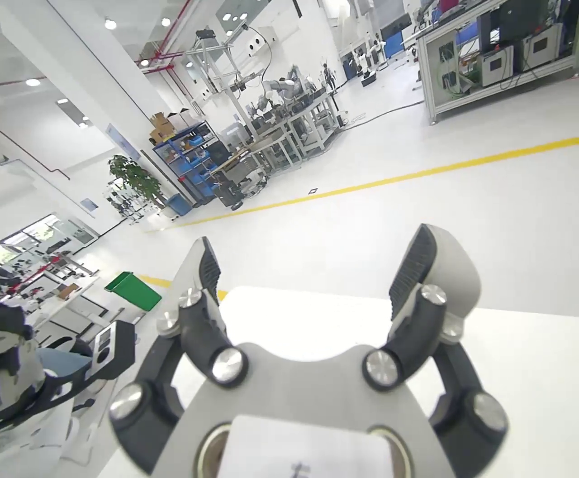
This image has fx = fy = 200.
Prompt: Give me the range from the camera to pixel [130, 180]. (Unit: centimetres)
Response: 513.2 cm.

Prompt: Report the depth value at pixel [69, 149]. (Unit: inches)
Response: 222.9 in.

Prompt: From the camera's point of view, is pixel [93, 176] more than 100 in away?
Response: Yes.

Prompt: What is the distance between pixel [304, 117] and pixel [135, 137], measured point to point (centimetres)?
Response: 405.0 cm.

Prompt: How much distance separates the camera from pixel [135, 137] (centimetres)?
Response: 474.3 cm.

